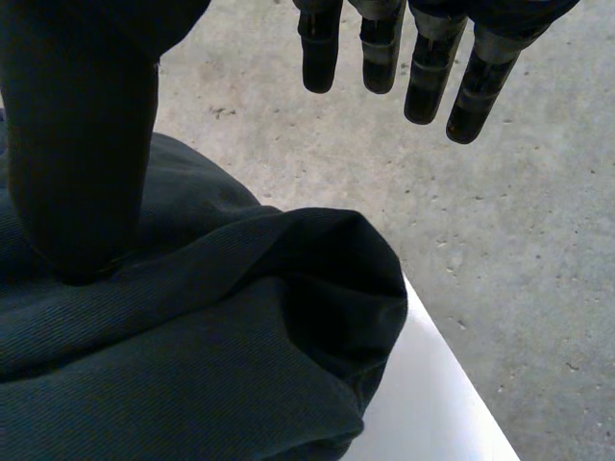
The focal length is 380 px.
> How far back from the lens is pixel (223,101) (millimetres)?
471 millimetres
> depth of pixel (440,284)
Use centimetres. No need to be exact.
50 centimetres
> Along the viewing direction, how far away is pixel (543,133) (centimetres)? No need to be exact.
46 centimetres
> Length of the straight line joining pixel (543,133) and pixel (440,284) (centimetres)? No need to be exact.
23 centimetres
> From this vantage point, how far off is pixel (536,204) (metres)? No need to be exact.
0.47 metres
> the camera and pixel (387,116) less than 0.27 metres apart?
no
